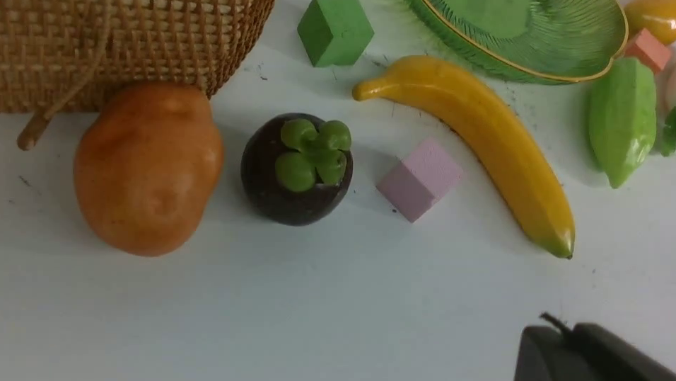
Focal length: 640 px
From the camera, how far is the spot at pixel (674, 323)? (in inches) 20.1 inches
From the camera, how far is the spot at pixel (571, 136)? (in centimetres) 55.6 centimetres
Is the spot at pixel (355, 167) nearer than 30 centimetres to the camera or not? nope
